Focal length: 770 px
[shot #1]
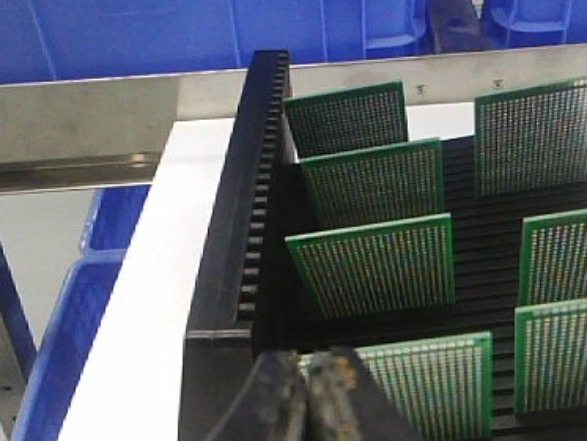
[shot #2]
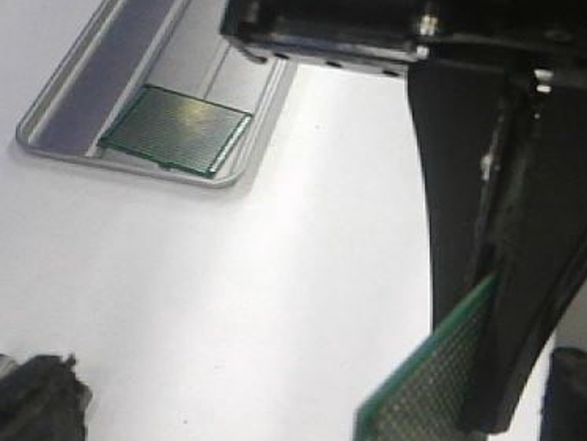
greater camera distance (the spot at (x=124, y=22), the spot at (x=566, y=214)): spot at (x=124, y=22)
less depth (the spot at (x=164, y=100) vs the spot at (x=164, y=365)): spot at (x=164, y=365)
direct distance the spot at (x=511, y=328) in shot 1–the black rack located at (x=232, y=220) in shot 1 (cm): 12.5
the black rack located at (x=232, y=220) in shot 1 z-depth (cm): 28.8
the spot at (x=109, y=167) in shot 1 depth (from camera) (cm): 62.9
